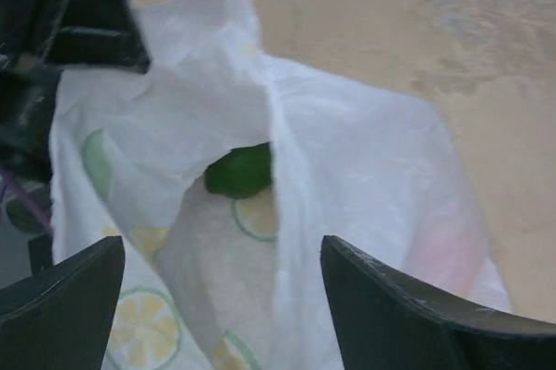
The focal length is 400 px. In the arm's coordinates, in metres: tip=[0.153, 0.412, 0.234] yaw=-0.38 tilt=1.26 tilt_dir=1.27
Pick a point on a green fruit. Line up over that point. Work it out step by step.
Green fruit: at (239, 178)
Where the gripper would land: (280, 313)
Gap right in the image ≈ -0.024 m
Gap up in the image ≈ 0.104 m
Image right, in the arm's axes = (cos(yaw), sin(yaw)) = (cos(-0.38), sin(-0.38)) = (0.929, -0.371)
Image up, in the arm's axes = (-sin(yaw), cos(yaw)) = (0.371, 0.929)
Move = gap right * image right + gap up * image up = -0.024 * (0.929, -0.371) + 0.104 * (0.371, 0.929) = (0.016, 0.106) m
Goal = tip + move = (0.153, 0.412) + (0.016, 0.106) = (0.169, 0.518) m
Distance to move = sqrt(0.016^2 + 0.106^2) = 0.107 m
Lined up before the move (within 0.02 m)? 0.107 >= 0.02, so no
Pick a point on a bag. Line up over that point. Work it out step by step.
Bag: at (223, 326)
Where the gripper would land: (280, 313)
Gap right in the image ≈ -0.050 m
Gap up in the image ≈ -0.009 m
Image right, in the arm's axes = (cos(yaw), sin(yaw)) = (cos(-0.38), sin(-0.38)) = (0.929, -0.371)
Image up, in the arm's axes = (-sin(yaw), cos(yaw)) = (0.371, 0.929)
Move = gap right * image right + gap up * image up = -0.050 * (0.929, -0.371) + (-0.009) * (0.371, 0.929) = (-0.050, 0.010) m
Goal = tip + move = (0.153, 0.412) + (-0.050, 0.010) = (0.103, 0.422) m
Distance to move = sqrt((-0.050)^2 + 0.010^2) = 0.051 m
Lined up before the move (within 0.02 m)? 0.051 >= 0.02, so no
